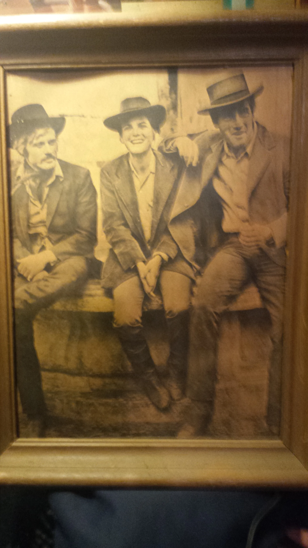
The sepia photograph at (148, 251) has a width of 10 inches.
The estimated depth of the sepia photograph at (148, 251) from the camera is 15 inches.
